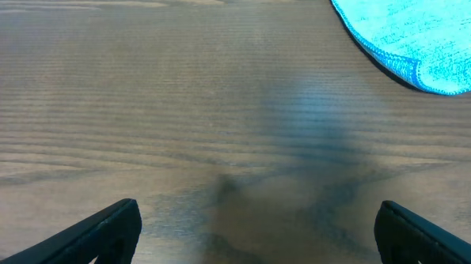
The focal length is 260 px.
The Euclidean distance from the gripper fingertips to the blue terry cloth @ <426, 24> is 240 millimetres.
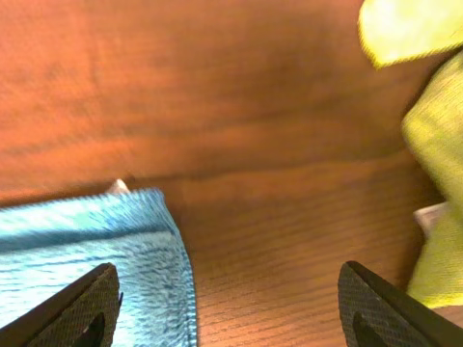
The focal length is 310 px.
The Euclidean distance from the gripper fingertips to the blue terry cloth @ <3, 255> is 117 millimetres.
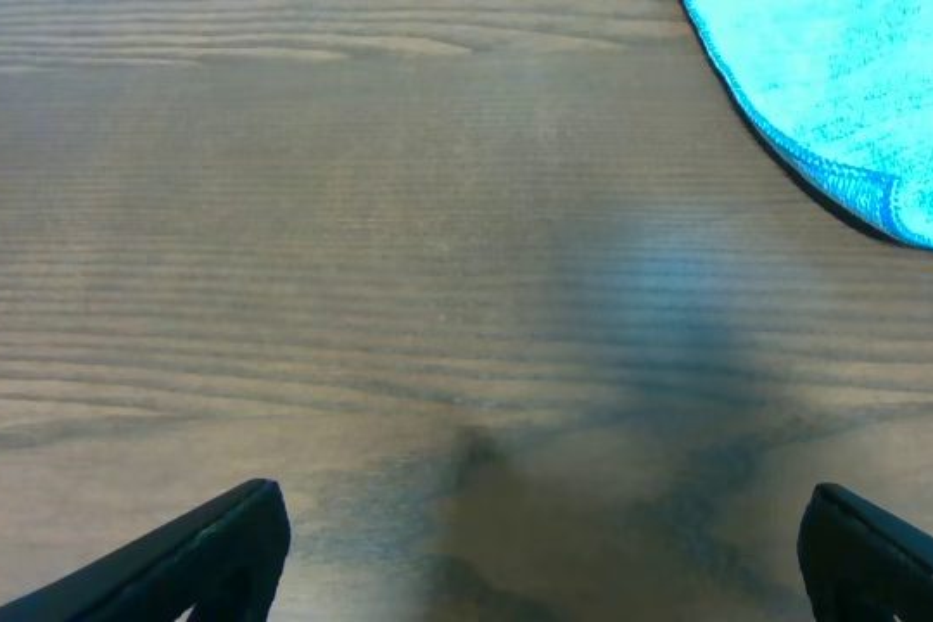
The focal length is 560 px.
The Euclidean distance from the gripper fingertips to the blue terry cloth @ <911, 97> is 241 millimetres.
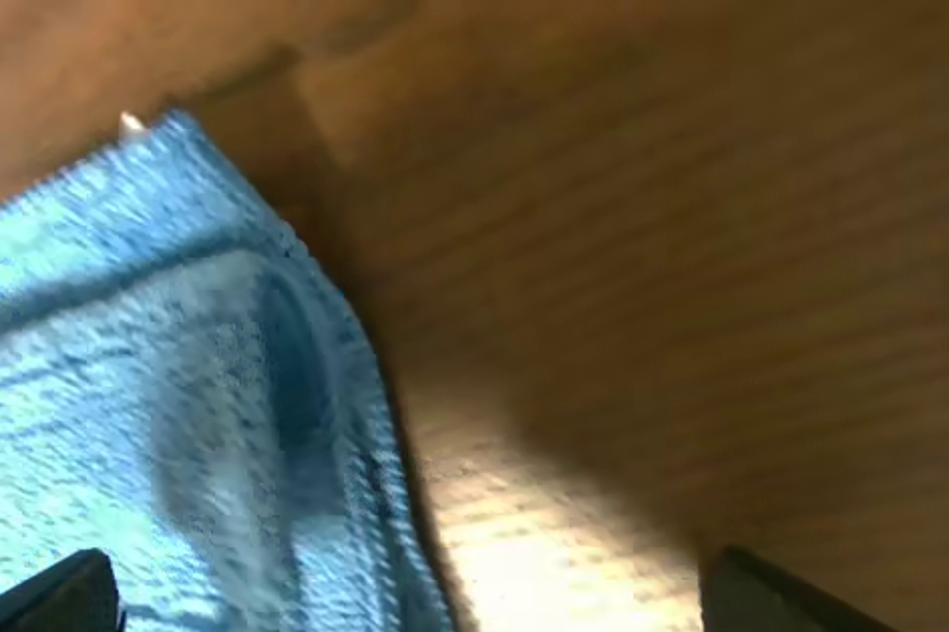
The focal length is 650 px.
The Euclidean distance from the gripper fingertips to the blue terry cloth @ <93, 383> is 72 millimetres.
